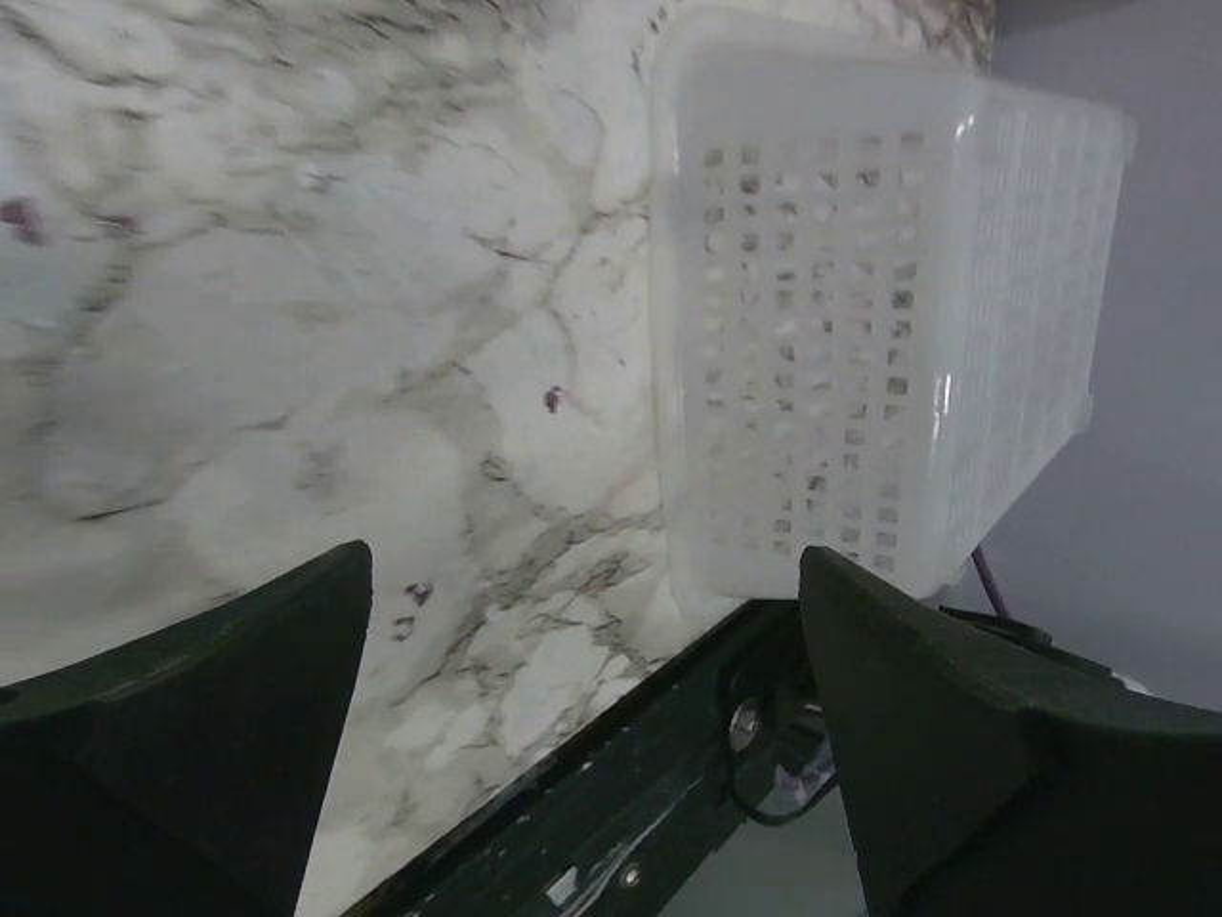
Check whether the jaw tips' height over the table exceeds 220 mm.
no
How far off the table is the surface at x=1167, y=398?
It's 134 mm up.
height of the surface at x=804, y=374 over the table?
Its height is 52 mm.
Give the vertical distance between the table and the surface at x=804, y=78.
Its height is 47 mm.
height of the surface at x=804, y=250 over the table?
Its height is 50 mm.
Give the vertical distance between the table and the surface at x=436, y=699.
It's 0 mm up.
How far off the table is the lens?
It's 188 mm up.
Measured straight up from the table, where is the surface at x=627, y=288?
It's 0 mm up.
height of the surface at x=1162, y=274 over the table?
It's 118 mm up.
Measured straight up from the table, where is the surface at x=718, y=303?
Its height is 17 mm.
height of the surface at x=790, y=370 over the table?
It's 46 mm up.
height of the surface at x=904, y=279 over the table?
Its height is 85 mm.
